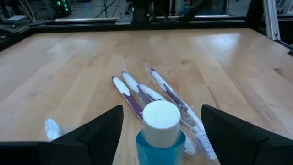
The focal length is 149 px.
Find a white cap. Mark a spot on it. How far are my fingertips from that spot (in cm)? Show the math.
Where the fingertips would meet: pixel (161, 110), depth ≈ 11.0 cm
White cap: pixel (160, 130), depth ≈ 8.2 cm
Forward = object depth - fingertip depth = 8.2 - 11.0 = -2.8 cm
Right of the fingertips ≈ -0.3 cm
Down from the fingertips ≈ 0.7 cm
Distance = sqrt(forward^2 + right^2 + down^2) = sqrt((-2.8)^2 + (-0.3)^2 + 0.7^2) = 2.9 cm
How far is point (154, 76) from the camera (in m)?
0.266
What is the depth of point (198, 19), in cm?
49.9
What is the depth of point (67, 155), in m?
0.046
